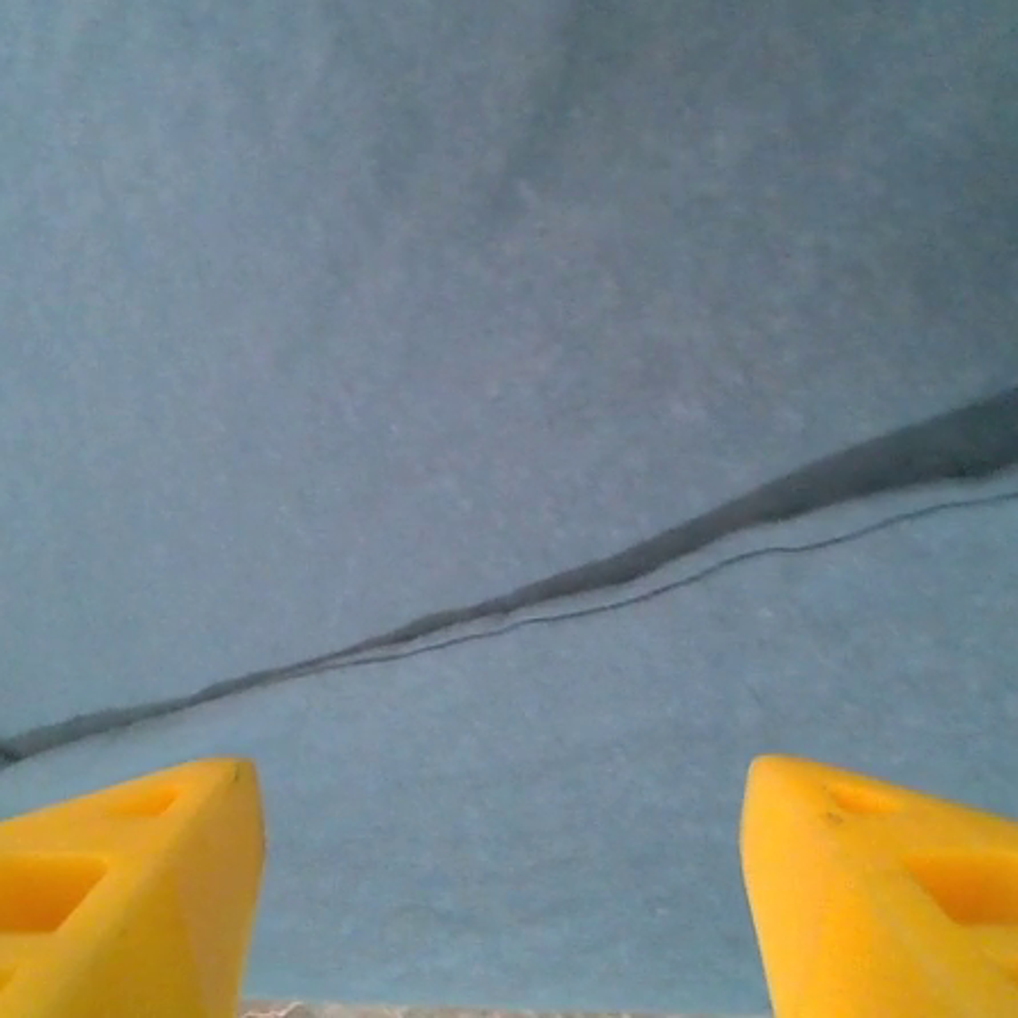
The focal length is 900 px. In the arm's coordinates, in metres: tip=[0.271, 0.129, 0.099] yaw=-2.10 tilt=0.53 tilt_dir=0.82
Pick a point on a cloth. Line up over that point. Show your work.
Cloth: at (674, 562)
Going straight down, the gripper lands at: (733, 521)
Gap right in the image ≈ -0.011 m
Gap up in the image ≈ -0.011 m
Image right, in the arm's axes = (cos(yaw), sin(yaw)) = (cos(-2.10), sin(-2.10)) = (-0.505, -0.863)
Image up, in the arm's axes = (-sin(yaw), cos(yaw)) = (0.863, -0.505)
Move = gap right × image right + gap up × image up = -0.011 × (-0.505, -0.863) + (-0.011) × (0.863, -0.505) = (-0.004, 0.015) m
Target = tip + move = (0.271, 0.129) + (-0.004, 0.015) = (0.267, 0.144) m
Distance to move = √((-0.004)² + 0.015²) = 0.016 m
Lined up before the move (within 0.02 m)? 0.016 < 0.02, so yes
